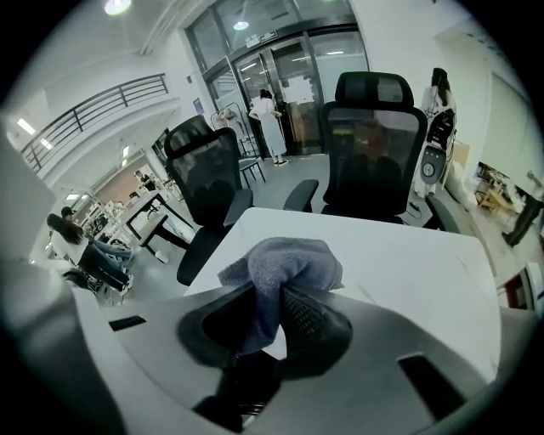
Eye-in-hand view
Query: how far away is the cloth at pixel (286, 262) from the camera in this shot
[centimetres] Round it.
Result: 10 cm
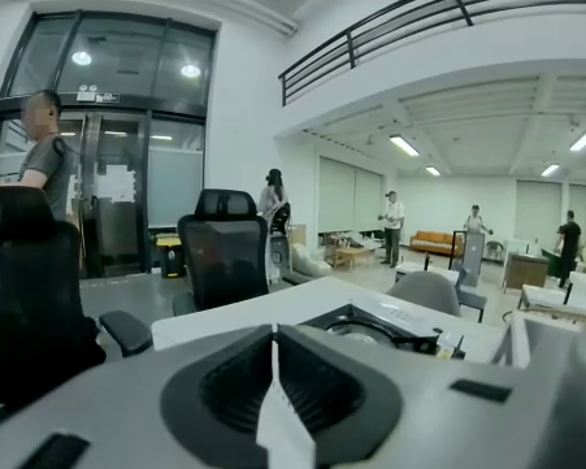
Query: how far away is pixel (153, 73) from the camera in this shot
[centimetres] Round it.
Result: 204 cm
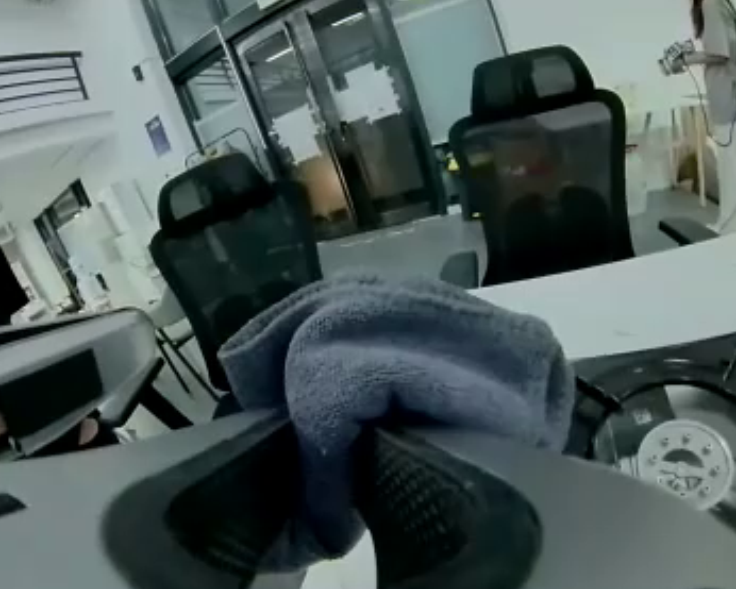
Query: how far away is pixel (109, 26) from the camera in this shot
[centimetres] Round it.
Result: 227 cm
